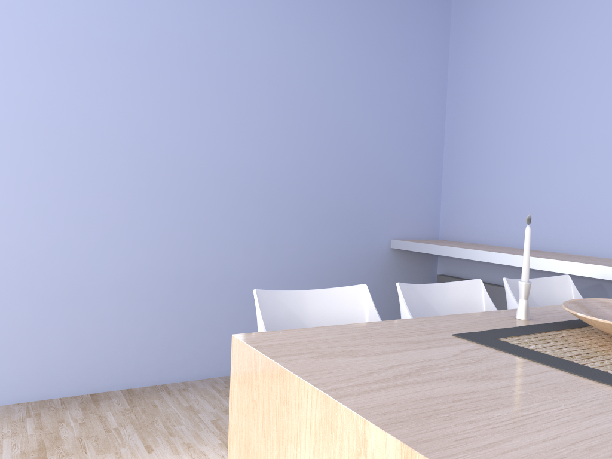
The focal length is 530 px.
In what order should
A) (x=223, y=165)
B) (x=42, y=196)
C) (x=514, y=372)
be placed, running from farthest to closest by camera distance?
1. (x=223, y=165)
2. (x=42, y=196)
3. (x=514, y=372)

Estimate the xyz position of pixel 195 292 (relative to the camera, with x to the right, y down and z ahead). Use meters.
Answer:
(-0.65, 0.37, 3.10)

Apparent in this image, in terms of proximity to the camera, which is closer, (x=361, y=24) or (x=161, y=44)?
(x=161, y=44)

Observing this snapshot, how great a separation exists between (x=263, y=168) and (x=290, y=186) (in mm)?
222

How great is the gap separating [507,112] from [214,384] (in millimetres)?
2529

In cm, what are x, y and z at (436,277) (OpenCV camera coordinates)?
(99, 36, 403)

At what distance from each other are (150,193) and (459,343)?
206 cm

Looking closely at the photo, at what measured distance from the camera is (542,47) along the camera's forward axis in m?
3.26

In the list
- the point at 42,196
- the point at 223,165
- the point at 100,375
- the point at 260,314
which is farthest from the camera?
the point at 223,165

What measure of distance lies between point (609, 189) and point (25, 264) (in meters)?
3.10

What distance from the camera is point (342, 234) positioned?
359 centimetres

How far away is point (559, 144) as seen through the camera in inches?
124

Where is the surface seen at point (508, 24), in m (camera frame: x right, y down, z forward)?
(1.33, -1.35, 3.48)

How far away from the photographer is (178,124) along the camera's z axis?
3.00 meters

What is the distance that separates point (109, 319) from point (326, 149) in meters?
1.69

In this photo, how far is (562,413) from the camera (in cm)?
93

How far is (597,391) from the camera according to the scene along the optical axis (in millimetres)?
1056

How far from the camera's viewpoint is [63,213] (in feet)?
8.96

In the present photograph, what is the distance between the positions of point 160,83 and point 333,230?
1.42 meters

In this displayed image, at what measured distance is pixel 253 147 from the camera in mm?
3225

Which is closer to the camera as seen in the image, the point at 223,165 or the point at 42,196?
the point at 42,196

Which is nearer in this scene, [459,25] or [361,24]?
[361,24]

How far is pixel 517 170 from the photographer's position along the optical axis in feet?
11.2
